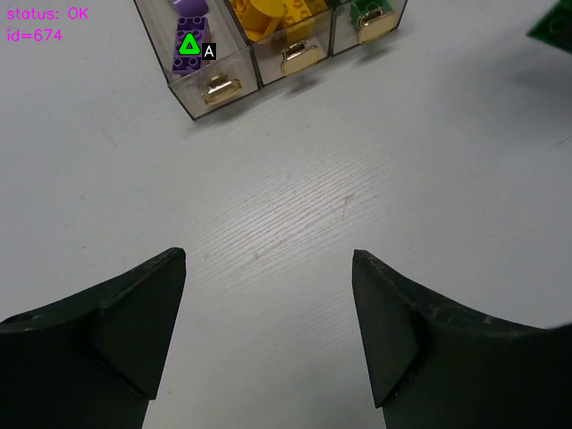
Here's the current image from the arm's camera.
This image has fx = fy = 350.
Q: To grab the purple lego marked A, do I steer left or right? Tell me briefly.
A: Left, as far as I can tell.
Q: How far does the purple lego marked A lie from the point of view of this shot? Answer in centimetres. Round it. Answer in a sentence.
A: It's 36 centimetres away.
